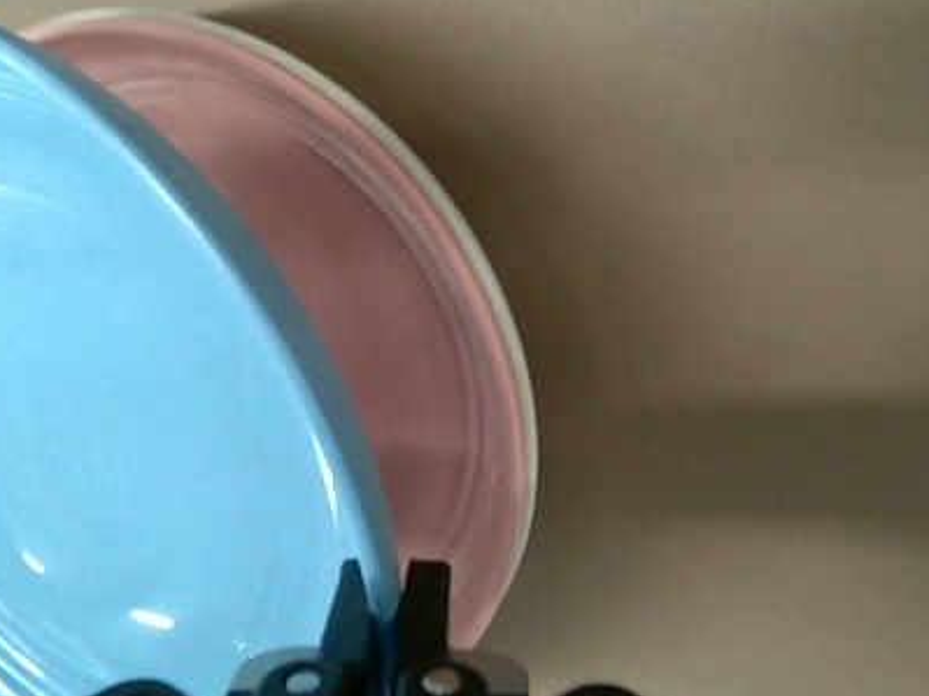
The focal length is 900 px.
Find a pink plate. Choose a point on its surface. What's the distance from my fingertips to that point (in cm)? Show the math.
Where the fingertips would meet: pixel (400, 617), depth: about 16.4 cm
Pink plate: pixel (420, 341), depth: about 21.5 cm
Ahead = object depth - fingertip depth = 21.5 - 16.4 = 5.1 cm
Right of the fingertips: about 0.1 cm
Down from the fingertips: about -4.8 cm
Straight-line distance = sqrt(ahead^2 + right^2 + down^2) = sqrt(5.1^2 + 0.1^2 + (-4.8)^2) = 7.0 cm
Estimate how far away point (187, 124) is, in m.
0.222
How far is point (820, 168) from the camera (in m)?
0.188
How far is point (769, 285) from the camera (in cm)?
20.0
